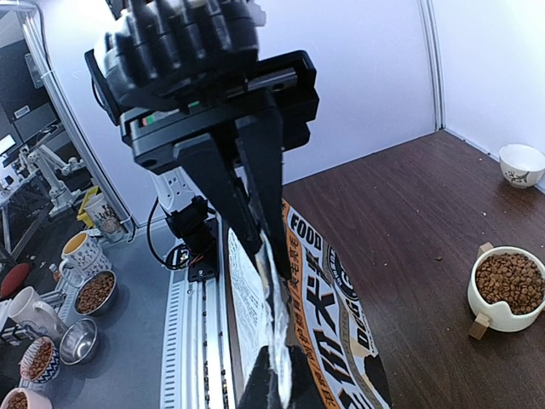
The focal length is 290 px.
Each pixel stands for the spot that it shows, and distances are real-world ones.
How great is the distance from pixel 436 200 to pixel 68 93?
0.919m

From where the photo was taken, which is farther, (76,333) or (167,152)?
(76,333)

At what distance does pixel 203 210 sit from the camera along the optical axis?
22.63 inches

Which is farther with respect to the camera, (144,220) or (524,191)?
(144,220)

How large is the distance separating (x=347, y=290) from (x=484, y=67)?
26.15 inches

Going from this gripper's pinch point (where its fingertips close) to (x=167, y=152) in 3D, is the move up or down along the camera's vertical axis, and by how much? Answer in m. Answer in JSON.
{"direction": "up", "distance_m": 0.078}

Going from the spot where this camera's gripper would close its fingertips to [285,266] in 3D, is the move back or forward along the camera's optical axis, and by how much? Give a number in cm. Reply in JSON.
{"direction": "forward", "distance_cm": 4.6}

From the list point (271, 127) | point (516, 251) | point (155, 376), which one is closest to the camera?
point (271, 127)

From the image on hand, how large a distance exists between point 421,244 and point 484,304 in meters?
0.191

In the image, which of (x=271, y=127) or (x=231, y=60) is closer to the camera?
(x=231, y=60)

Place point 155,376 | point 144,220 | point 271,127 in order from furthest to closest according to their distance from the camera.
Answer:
point 144,220, point 155,376, point 271,127

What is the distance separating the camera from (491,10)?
42.1 centimetres

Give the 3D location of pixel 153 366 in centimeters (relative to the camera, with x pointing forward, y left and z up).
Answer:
(41.5, 21.4, -28.5)

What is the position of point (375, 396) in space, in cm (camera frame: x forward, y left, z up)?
(16.8, -7.2, -14.0)

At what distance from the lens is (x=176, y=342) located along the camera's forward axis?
44.9cm

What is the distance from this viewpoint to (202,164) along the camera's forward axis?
123 millimetres

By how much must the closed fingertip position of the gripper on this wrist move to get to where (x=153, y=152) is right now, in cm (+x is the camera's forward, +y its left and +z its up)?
(3.2, 5.9, 7.8)

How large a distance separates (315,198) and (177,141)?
0.571 metres

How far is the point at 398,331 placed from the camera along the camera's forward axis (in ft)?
1.185

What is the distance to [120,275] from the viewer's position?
65.1 centimetres

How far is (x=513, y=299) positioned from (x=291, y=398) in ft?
1.270

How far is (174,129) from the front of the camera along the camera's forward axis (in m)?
0.123

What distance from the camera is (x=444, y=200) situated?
0.536m

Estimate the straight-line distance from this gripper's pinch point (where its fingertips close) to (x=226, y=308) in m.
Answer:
0.430

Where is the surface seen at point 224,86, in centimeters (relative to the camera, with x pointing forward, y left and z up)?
(12.4, 2.4, 5.3)

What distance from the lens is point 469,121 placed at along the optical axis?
2.206ft

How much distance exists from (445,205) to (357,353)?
0.442m
